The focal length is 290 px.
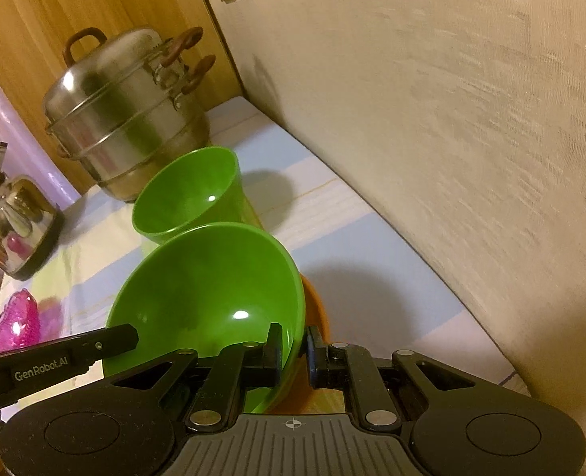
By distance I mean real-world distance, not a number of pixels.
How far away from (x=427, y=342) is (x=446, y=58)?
21.1 cm

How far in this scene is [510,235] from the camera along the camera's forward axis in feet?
0.489

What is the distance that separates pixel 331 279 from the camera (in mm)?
289

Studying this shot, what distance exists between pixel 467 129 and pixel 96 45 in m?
0.705

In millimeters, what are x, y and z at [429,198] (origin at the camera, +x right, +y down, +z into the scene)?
(111, -33, 225)

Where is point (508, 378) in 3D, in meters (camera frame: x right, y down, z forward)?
(0.177, 0.111, 0.175)

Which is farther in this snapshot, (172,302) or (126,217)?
(126,217)

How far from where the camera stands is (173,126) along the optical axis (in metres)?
0.439

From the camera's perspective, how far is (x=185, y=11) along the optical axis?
49.2cm

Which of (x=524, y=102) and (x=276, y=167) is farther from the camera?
(x=276, y=167)

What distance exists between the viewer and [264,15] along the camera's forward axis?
31.4 centimetres

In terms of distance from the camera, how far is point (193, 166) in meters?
0.387

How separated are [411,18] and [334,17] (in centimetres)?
9.3

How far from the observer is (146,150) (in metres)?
0.427

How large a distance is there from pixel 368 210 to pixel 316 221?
0.199ft

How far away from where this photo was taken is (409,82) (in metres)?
0.171

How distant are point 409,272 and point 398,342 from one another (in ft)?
0.235

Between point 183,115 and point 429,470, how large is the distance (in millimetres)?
524

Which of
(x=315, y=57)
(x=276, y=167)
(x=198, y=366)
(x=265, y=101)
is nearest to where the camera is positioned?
(x=198, y=366)

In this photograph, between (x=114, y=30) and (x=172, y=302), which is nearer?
(x=172, y=302)

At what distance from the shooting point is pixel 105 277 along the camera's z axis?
0.398 m

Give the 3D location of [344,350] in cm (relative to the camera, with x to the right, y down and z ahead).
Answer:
(1.7, 3.6, 9.1)

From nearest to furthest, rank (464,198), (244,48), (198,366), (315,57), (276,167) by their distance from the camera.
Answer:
(198,366)
(464,198)
(315,57)
(276,167)
(244,48)
